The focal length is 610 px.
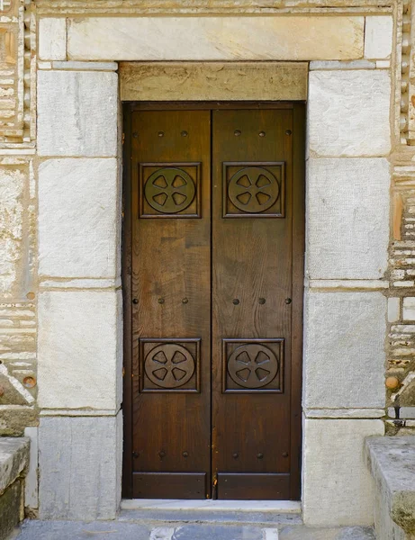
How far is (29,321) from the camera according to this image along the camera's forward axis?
3.12m

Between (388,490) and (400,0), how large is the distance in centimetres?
231

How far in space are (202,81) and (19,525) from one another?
249cm

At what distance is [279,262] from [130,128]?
1091mm

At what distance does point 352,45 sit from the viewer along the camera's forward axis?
2994 millimetres

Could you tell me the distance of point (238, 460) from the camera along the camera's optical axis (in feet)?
11.0

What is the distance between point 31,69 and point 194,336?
63.9 inches

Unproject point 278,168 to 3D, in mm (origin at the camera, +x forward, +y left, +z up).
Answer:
(3283, -386, 549)

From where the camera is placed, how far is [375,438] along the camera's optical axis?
120 inches

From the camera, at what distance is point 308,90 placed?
3.07 metres

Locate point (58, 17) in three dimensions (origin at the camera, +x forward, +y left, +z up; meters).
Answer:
(3.03, 0.75, 1.26)

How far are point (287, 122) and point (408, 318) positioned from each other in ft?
3.99

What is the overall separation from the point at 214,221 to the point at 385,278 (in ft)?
3.10

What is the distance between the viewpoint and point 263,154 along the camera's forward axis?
329 centimetres

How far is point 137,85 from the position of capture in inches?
127

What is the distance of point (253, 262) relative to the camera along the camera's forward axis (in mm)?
3314

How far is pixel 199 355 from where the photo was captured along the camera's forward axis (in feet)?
10.9

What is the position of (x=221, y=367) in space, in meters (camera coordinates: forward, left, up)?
(3.32, -0.08, -0.54)
